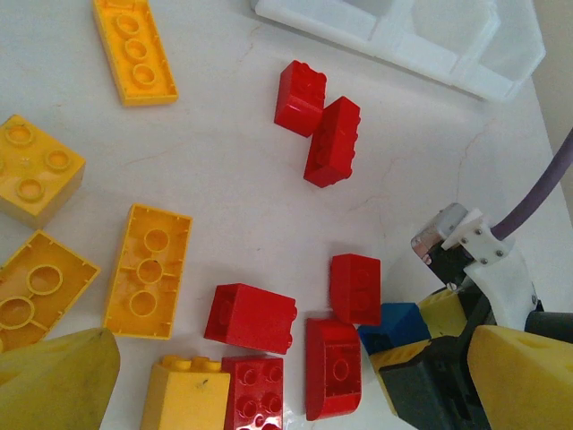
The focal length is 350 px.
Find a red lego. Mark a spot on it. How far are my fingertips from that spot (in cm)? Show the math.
Where the fingertips would meet: pixel (292, 345), depth: about 9.4 cm
Red lego: pixel (249, 317), depth: about 18.9 cm
Forward = object depth - fingertip depth = 18.9 - 9.4 = 9.5 cm
Right of the fingertips: about -2.2 cm
Down from the fingertips: about 2.1 cm
Distance = sqrt(forward^2 + right^2 + down^2) = sqrt(9.5^2 + (-2.2)^2 + 2.1^2) = 10.0 cm
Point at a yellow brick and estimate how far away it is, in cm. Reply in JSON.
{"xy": [40, 170], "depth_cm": 14.4}
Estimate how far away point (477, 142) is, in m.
0.436
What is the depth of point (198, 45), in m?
0.243
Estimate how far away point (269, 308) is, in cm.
19.7
